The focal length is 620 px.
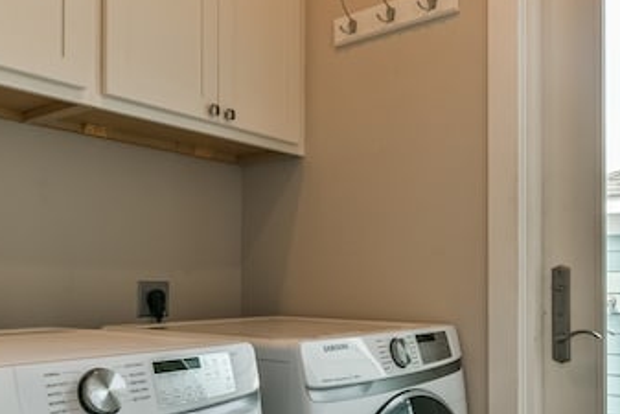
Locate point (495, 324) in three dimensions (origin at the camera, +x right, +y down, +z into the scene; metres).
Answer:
(0.48, 0.30, 1.54)

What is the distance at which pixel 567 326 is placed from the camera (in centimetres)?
151

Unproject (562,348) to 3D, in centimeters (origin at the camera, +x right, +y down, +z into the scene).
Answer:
(64, 36, 151)

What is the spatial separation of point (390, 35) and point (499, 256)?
746 mm

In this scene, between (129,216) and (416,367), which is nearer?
(416,367)

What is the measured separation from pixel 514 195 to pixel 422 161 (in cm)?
31

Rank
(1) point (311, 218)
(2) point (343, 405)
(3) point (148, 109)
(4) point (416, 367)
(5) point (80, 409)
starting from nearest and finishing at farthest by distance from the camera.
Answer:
1. (5) point (80, 409)
2. (2) point (343, 405)
3. (4) point (416, 367)
4. (3) point (148, 109)
5. (1) point (311, 218)

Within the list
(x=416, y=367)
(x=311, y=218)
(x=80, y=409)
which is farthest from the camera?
(x=311, y=218)

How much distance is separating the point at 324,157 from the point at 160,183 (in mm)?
510

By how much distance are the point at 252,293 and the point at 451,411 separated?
2.90ft

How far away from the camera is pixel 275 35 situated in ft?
6.46

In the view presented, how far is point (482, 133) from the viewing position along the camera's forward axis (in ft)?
5.41

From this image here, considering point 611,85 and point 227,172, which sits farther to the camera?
point 227,172

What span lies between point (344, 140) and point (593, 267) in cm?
82

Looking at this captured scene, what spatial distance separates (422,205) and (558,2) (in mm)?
629

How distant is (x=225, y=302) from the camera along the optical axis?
2.11 meters

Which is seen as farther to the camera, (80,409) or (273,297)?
(273,297)

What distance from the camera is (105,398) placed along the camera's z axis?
82 centimetres

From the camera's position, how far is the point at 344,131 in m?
1.95

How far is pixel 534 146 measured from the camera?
160cm

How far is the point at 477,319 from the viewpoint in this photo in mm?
1585

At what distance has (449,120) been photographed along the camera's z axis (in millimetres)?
1720

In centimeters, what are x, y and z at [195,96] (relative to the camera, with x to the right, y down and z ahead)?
(-29, -28, 170)
